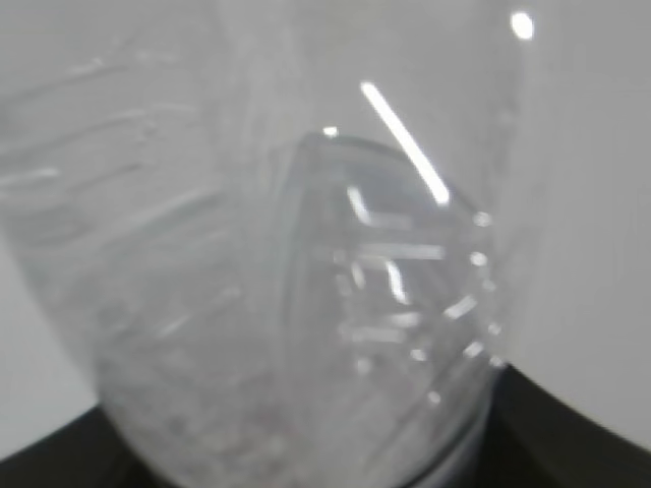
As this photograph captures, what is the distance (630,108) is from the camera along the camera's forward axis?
293mm

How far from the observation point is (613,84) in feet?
0.979

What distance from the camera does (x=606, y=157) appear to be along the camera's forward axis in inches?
11.31

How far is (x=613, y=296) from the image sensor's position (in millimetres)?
259

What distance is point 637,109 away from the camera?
0.293 metres

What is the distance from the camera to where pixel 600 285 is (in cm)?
26.1
